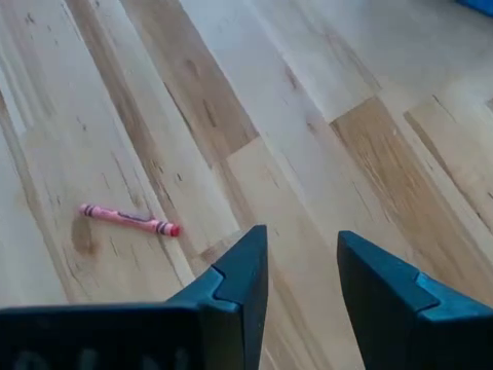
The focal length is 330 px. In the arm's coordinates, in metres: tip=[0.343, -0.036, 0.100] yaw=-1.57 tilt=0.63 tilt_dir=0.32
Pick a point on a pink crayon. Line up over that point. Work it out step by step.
Pink crayon: at (151, 225)
Going straight down, the gripper lands at: (333, 253)
Error right in the image: about -0.125 m
Error up in the image: about 0.018 m
Image right, in the arm's axes = (cos(yaw), sin(yaw)) = (cos(-1.57), sin(-1.57)) = (0.001, -1.000)
Image up, in the arm's axes = (-sin(yaw), cos(yaw)) = (1.000, 0.001)
Move = error right * image right + error up * image up = -0.125 * (0.001, -1.000) + 0.018 * (1.000, 0.001) = (0.018, 0.125) m
Target = tip + move = (0.343, -0.036) + (0.018, 0.125) = (0.361, 0.089) m
Length of the move = sqrt(0.018^2 + 0.125^2) = 0.126 m
Already lined up (within 0.02 m)? 0.126 >= 0.02, so no
